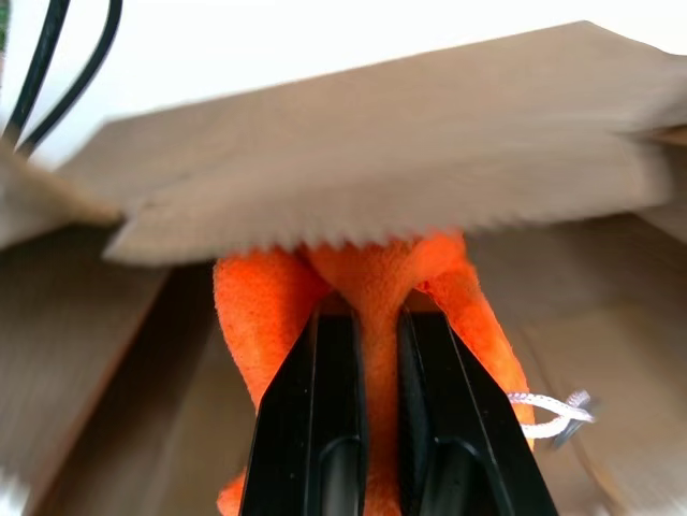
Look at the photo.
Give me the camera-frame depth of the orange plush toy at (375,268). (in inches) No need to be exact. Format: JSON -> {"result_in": 3}
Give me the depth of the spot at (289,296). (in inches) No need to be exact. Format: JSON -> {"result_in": 4}
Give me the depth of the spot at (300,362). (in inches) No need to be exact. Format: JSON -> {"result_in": 3}
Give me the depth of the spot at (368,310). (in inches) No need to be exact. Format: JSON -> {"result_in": 3}
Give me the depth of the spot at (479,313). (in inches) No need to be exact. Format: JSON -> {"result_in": 4}
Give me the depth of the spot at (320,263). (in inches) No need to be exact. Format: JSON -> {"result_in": 3}
